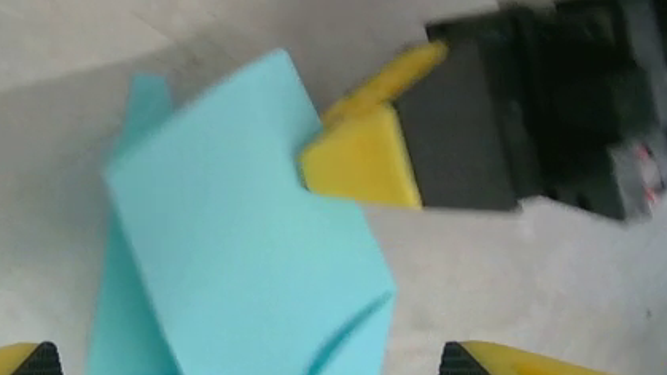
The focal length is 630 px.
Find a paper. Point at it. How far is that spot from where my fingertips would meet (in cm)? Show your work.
Where the fingertips would meet: pixel (249, 374), depth ≈ 9.3 cm
Paper: pixel (247, 291), depth ≈ 18.8 cm
Forward = object depth − fingertip depth = 18.8 − 9.3 = 9.5 cm
Right of the fingertips ≈ 0.0 cm
Down from the fingertips ≈ 1.1 cm
Total distance = √(forward² + right² + down²) = √(9.5² + 0.0² + 1.1²) = 9.6 cm
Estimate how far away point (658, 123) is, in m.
0.173
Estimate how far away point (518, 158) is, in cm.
19.8
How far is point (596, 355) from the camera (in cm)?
35.4
